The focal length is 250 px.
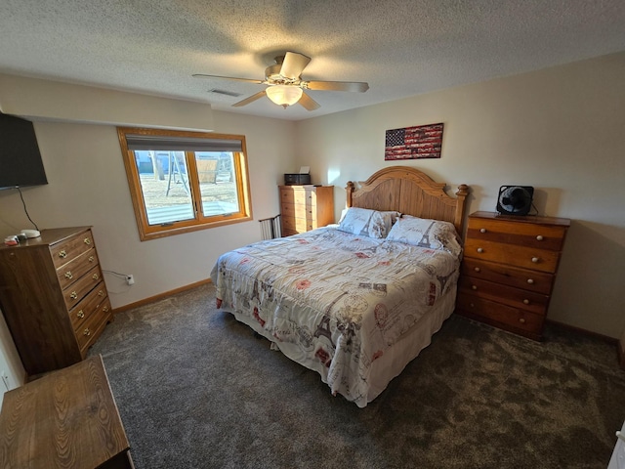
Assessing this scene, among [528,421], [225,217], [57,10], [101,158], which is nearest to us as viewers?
[57,10]

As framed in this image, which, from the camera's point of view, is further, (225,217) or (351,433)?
(225,217)

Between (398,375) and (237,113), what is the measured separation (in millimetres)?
3670

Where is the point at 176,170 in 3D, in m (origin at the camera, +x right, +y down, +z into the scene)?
(-1.76, -0.82, 3.26)

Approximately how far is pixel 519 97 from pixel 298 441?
325 cm

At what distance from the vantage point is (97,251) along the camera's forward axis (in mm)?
2689

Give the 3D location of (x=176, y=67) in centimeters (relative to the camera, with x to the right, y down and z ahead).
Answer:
(-108, -132, 200)

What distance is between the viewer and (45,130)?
91.4 inches

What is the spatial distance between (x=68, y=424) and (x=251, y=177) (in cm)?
332

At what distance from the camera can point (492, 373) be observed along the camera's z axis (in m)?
1.87

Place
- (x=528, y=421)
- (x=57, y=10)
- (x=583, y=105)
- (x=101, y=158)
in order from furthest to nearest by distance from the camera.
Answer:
(x=101, y=158)
(x=583, y=105)
(x=528, y=421)
(x=57, y=10)

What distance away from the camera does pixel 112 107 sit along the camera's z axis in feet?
8.09

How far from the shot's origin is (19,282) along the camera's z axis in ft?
6.12

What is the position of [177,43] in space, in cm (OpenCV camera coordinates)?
(-86, -122, 161)

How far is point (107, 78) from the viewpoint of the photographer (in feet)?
7.14

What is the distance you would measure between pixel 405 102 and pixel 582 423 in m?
3.13

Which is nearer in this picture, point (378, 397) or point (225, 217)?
point (378, 397)

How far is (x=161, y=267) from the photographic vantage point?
125 inches

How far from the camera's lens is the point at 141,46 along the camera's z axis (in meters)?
1.64

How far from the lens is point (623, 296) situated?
6.85 ft

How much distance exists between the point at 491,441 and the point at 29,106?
401 cm

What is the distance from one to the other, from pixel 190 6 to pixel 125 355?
8.52ft

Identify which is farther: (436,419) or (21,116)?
(21,116)
